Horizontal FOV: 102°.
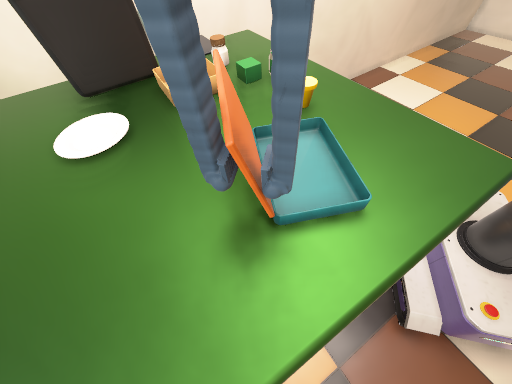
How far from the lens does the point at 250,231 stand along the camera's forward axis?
0.992 feet

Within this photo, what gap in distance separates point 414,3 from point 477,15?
1391 millimetres

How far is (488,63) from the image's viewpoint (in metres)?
1.974

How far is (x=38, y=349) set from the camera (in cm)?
23.2

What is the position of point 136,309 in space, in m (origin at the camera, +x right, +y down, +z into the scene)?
(-0.143, 0.140, 0.250)

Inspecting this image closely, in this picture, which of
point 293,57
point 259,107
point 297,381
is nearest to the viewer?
point 293,57

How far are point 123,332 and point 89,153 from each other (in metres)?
0.335

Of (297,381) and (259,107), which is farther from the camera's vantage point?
(297,381)

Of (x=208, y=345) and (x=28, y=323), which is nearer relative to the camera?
(x=208, y=345)

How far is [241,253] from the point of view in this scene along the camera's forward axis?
0.284 m

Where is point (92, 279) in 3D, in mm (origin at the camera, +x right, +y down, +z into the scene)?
(-214, 115, 274)

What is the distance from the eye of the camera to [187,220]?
1.047ft

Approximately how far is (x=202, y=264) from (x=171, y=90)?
0.211 meters

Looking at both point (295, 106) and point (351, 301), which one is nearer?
point (295, 106)

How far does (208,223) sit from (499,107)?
93.79 inches

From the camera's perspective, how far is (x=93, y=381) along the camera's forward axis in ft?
0.699

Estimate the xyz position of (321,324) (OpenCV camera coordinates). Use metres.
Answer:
(0.072, 0.146, 0.231)

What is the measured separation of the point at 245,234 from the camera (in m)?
0.300

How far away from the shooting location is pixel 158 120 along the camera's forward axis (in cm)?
48.0

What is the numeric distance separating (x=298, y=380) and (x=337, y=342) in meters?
0.193

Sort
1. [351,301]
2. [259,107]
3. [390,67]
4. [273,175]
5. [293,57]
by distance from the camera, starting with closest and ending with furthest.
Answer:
[293,57]
[273,175]
[351,301]
[259,107]
[390,67]

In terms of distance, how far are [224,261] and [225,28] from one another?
50.04 inches

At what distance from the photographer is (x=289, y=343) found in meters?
0.223
